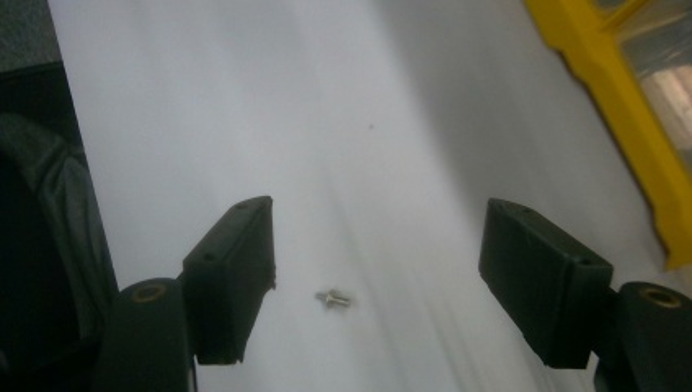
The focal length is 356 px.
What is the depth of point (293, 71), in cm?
19.5
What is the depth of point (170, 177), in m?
0.178
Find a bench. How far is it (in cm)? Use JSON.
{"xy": [326, 123], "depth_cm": 19.1}
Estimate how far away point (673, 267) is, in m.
0.185
